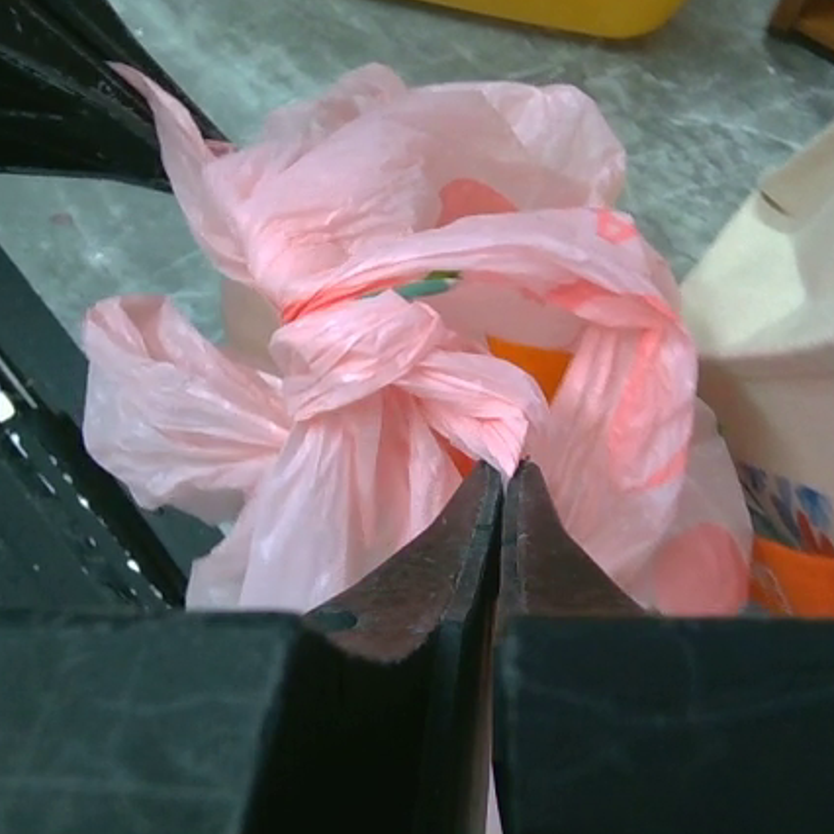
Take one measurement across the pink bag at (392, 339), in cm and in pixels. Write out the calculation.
True size ≈ 13.6 cm
Edge pixels: (85, 336), (689, 342)
Apparent size = √((689 - 85)² + (342 - 336)²) = 604 px
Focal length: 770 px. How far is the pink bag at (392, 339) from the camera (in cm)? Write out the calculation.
Depth = focal length × true size / apparent size = 770 × 13.6 / 604 = 17.3 cm
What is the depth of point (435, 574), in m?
0.09
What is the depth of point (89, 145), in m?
0.19
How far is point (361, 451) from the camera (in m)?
0.15
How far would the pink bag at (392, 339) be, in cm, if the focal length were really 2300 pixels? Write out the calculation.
Depth = focal length × true size / apparent size = 2300 × 13.6 / 604 = 51.8 cm
